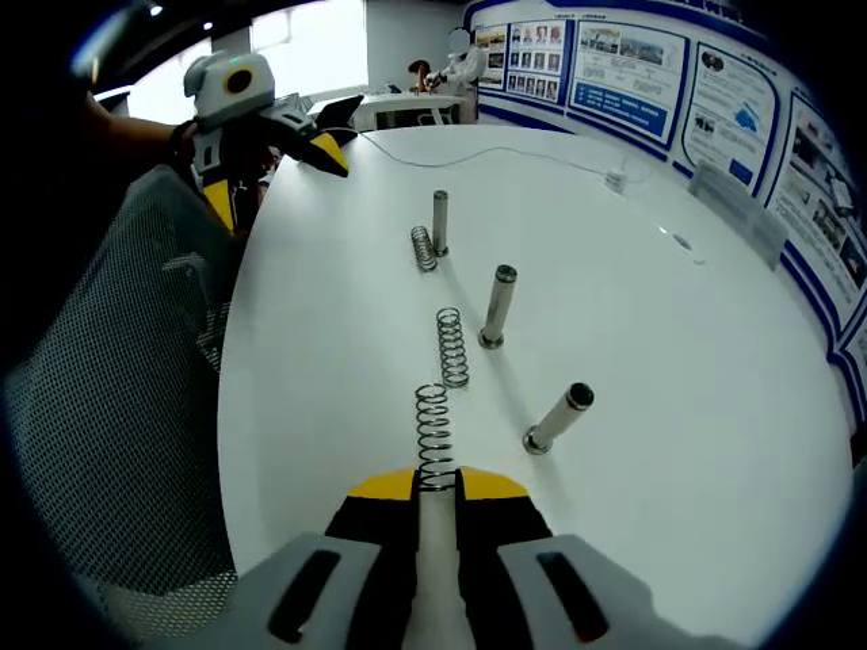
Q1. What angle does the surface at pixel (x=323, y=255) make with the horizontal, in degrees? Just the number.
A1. 0

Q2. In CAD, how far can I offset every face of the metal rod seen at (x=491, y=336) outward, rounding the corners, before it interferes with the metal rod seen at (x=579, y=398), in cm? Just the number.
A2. 5.9

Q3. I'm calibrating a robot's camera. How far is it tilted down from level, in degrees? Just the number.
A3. 50

